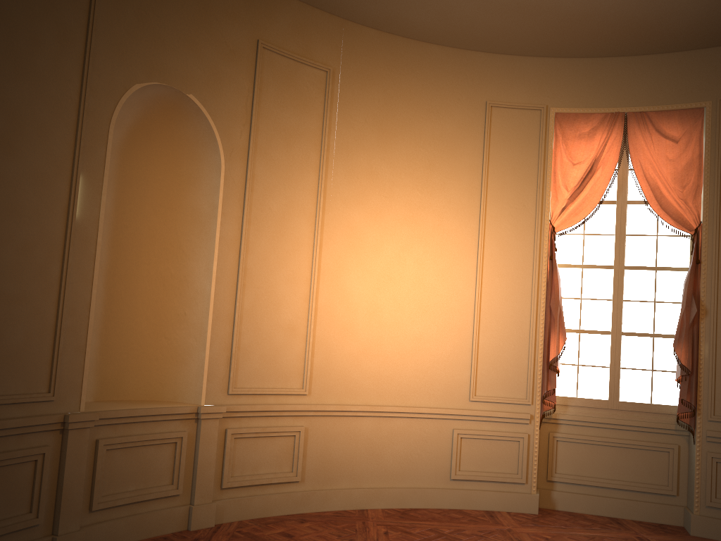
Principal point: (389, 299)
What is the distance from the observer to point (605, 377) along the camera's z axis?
5831 mm

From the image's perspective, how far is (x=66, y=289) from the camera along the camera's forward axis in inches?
147

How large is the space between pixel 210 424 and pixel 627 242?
160 inches

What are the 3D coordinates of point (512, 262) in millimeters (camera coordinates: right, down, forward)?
(1153, -345, 5826)

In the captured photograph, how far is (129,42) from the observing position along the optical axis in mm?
4118

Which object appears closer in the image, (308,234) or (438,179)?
(308,234)

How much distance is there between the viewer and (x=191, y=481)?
457cm

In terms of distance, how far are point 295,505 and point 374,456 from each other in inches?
31.6

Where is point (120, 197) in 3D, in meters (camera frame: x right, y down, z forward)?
(-1.97, -0.75, 4.59)

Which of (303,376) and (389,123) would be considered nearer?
(303,376)

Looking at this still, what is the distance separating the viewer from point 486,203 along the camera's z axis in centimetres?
585

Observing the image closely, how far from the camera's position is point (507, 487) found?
18.6 ft

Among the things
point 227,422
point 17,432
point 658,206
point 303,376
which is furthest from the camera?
point 658,206

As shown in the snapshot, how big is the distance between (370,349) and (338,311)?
0.45 meters

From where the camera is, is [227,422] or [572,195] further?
[572,195]

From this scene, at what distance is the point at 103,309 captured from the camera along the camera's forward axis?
4483mm

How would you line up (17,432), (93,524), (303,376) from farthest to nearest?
(303,376)
(93,524)
(17,432)

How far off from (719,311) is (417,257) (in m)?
2.63

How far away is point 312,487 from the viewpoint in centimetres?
523

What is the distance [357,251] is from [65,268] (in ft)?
7.98

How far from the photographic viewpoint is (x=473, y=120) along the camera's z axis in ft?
19.3

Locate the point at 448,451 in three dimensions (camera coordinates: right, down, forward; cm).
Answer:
(53, 138, 566)

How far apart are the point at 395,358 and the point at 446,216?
4.57 feet
